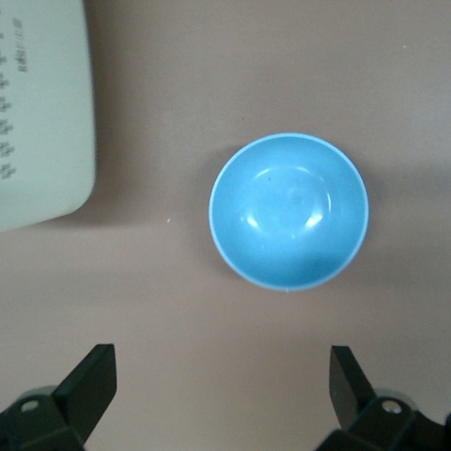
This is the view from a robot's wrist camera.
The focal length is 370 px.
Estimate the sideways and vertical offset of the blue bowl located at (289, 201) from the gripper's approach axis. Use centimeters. Go 5.2 centimeters right and 7.3 centimeters up.
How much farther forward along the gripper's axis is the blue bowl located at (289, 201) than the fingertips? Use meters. The blue bowl located at (289, 201): 0.190 meters.
